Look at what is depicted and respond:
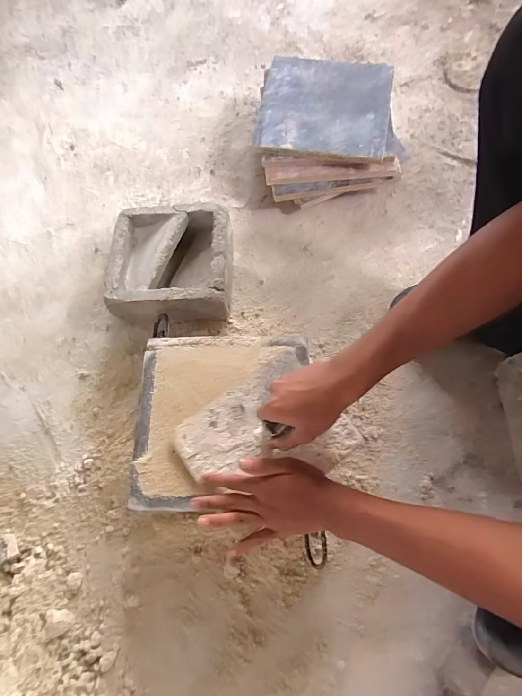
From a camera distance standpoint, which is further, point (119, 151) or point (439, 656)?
point (119, 151)

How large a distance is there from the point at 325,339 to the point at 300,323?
0.179ft

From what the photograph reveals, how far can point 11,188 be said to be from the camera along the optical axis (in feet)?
2.553

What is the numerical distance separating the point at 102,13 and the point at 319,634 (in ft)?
4.727

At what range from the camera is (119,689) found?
51.7cm

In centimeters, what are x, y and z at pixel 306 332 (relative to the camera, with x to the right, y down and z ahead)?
(8.3, -2.8, 68.6)

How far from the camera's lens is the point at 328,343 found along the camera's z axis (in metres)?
0.677

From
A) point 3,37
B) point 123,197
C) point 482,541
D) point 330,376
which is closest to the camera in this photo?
point 482,541

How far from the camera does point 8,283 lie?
720 mm

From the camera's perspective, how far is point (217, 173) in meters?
0.807

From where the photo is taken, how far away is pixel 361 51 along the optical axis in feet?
3.046

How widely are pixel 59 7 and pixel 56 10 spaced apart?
0.011 metres

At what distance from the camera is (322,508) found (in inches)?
16.43

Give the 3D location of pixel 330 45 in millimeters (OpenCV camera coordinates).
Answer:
(176, -763, 945)

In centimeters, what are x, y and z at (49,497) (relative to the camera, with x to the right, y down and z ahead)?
(-34.7, 24.5, 61.7)

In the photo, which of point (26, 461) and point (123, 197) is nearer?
point (26, 461)

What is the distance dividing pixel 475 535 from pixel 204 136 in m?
0.876

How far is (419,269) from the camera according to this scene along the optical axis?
2.349 feet

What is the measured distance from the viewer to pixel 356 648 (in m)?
0.526

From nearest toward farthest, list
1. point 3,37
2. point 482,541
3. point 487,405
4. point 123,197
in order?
point 482,541 → point 487,405 → point 123,197 → point 3,37

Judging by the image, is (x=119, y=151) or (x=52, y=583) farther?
(x=119, y=151)

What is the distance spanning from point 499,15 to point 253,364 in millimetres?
1154

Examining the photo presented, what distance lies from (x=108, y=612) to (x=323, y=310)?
588 millimetres
